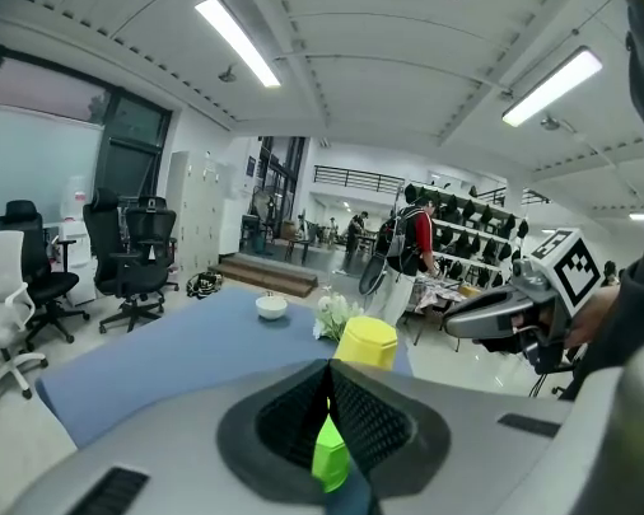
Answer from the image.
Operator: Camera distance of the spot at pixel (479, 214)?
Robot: 2.25 m, roughly.
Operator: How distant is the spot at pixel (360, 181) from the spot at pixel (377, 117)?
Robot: 1.88 m or so.
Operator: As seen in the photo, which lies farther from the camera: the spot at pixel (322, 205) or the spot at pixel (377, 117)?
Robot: I think the spot at pixel (322, 205).
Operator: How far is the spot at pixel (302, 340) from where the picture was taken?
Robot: I'd estimate 0.51 m.
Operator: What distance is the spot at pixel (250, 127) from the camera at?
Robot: About 3.28 m from the camera.
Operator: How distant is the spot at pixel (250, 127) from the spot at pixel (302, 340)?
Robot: 4.15 m or so.
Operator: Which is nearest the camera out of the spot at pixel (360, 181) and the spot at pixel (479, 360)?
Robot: I'd say the spot at pixel (479, 360).
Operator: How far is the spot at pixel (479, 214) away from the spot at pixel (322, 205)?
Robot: That's roughly 3.43 m.
